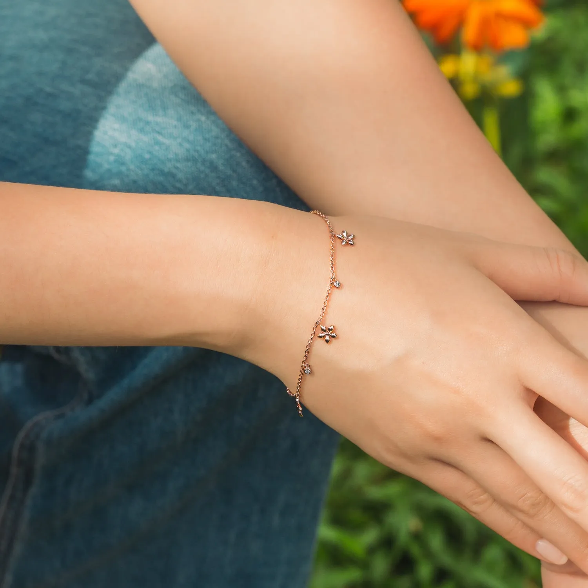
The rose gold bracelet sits 31 cm from the camera.
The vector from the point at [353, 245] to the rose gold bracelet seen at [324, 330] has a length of 3 cm.
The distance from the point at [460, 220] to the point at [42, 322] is 15 cm.
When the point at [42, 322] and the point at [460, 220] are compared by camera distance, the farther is the point at [460, 220].
